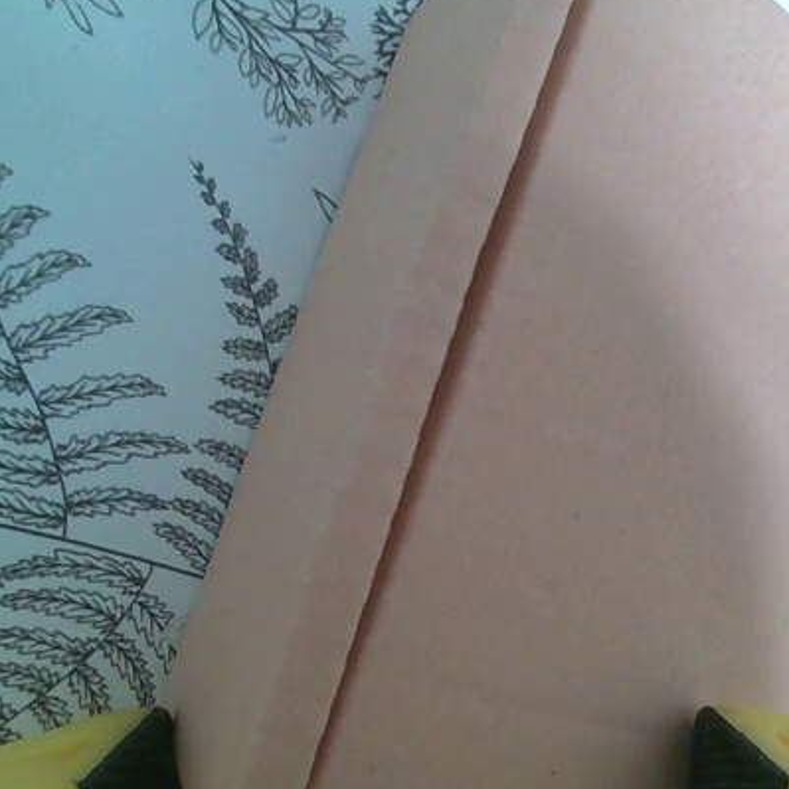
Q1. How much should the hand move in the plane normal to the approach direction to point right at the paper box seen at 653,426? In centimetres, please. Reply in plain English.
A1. In the gripper's own frame, pointing the fingers straight at the paper box seen at 653,426 calls for a shift of 2.6 cm to the right and 3.6 cm up.

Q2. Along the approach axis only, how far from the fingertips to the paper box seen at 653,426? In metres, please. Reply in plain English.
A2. To be level with the paper box seen at 653,426, the gripper must still advance 0.015 m.

